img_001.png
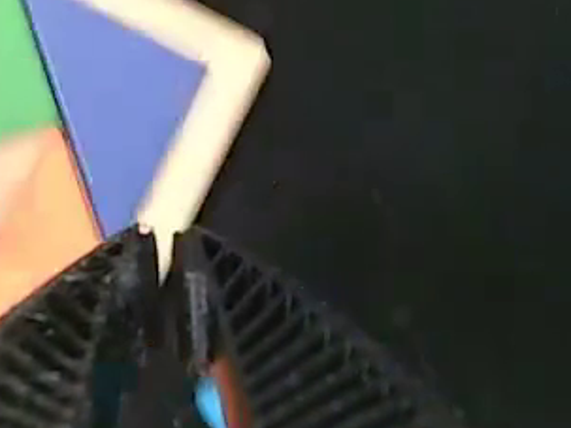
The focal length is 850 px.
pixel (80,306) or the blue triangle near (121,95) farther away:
The blue triangle near (121,95).
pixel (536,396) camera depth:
22.3 cm.
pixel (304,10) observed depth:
20.4 cm.
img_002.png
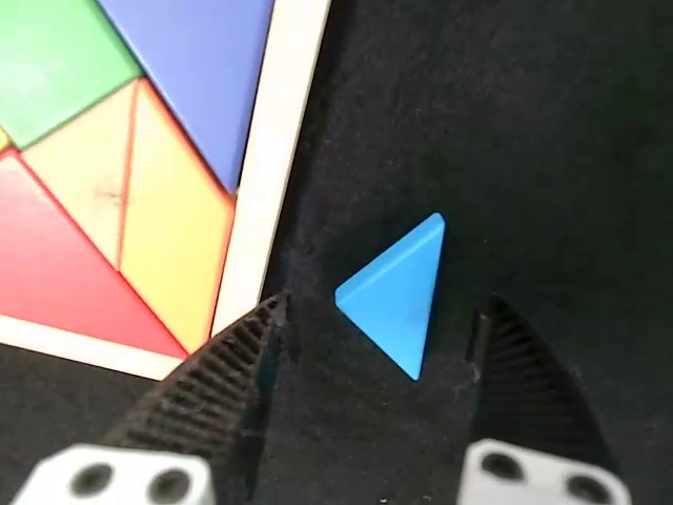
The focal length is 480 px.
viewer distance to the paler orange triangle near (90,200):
11.8 cm.
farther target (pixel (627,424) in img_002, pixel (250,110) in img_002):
Pixel (627,424) in img_002.
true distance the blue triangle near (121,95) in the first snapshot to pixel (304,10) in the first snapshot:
4.9 cm.
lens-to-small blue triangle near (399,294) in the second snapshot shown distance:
12.5 cm.
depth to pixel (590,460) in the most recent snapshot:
7.8 cm.
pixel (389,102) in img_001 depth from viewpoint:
21.0 cm.
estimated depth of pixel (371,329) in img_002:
12.9 cm.
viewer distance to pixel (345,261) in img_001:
20.9 cm.
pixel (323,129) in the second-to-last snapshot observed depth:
20.6 cm.
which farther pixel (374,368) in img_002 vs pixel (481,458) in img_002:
Pixel (374,368) in img_002.
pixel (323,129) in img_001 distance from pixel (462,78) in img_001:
3.9 cm.
